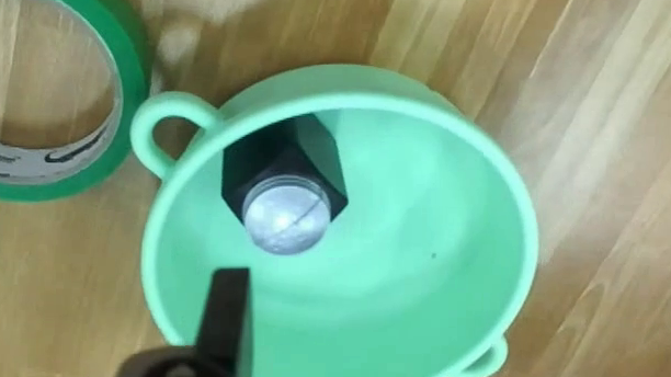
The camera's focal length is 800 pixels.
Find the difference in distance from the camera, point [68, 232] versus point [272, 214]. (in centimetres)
How much farther point [68, 232] is than point [272, 214] from the camera: 8.7 cm.
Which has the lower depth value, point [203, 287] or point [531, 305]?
From the camera's viewpoint, the closer of point [203, 287] and point [531, 305] is point [203, 287].
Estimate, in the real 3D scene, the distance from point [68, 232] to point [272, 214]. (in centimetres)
Point [68, 232] and point [272, 214] sit about 13.4 cm from each other.
